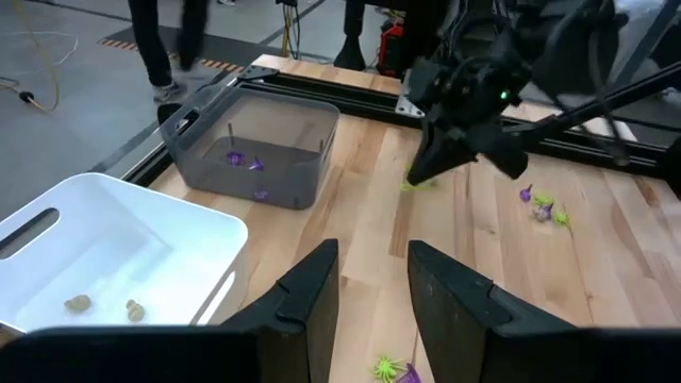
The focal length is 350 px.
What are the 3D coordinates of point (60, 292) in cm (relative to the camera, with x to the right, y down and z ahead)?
(-26.7, 9.2, 32.1)

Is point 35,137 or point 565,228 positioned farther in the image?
point 35,137

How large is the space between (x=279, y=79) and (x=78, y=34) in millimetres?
3162

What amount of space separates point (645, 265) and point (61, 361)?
1.788ft

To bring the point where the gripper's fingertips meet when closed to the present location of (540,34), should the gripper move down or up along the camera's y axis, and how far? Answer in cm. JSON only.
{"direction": "up", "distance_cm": 15.7}

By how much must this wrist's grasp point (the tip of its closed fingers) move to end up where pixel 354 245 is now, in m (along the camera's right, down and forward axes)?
(0.003, 0.039, 0.288)

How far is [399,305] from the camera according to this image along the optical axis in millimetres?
346

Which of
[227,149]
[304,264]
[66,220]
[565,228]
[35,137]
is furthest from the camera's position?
[35,137]

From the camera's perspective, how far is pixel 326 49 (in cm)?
293.3

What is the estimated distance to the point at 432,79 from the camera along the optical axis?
0.33 meters

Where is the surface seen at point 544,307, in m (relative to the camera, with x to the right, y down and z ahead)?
(0.209, 0.118, 0.356)

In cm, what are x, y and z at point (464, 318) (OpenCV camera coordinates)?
(2.4, 2.4, 6.7)

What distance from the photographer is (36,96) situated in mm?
2095

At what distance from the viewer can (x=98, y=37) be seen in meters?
2.77

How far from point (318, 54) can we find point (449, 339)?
3032 millimetres

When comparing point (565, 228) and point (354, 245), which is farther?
point (565, 228)

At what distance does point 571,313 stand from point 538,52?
0.26 meters

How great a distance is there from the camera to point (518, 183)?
0.50m

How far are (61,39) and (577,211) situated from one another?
359.5 centimetres

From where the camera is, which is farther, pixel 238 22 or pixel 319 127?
pixel 238 22

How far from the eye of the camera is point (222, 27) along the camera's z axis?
3.15m

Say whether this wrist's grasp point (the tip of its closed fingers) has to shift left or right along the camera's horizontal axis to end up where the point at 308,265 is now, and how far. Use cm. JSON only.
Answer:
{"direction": "left", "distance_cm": 1.9}

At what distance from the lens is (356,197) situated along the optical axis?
1.491ft

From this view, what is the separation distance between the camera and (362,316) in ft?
1.10

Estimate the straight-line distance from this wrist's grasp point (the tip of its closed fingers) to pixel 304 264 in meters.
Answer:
0.03

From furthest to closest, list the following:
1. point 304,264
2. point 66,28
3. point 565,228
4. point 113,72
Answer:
point 66,28 → point 113,72 → point 565,228 → point 304,264

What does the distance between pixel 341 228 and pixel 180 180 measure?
0.22 metres
